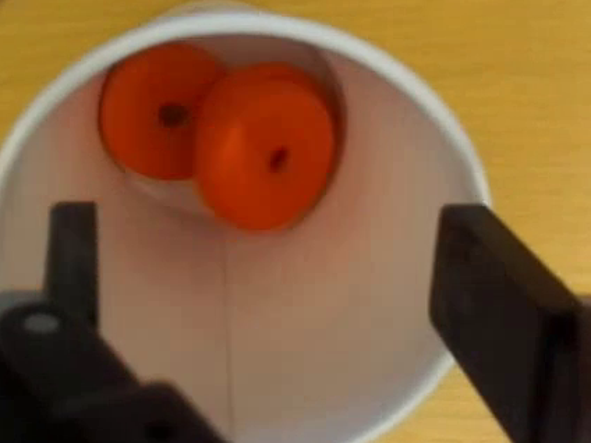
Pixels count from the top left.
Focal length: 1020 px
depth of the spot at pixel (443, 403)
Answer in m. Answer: It's 0.327m away.
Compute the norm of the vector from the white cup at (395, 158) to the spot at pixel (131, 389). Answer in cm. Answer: Close to 13.7cm.
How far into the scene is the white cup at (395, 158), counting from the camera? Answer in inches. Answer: Looks like 9.1in.
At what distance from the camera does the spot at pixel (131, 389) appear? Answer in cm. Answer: It's roughly 10.5cm from the lens.
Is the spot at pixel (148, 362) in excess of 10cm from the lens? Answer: Yes
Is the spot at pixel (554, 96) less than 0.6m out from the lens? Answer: Yes
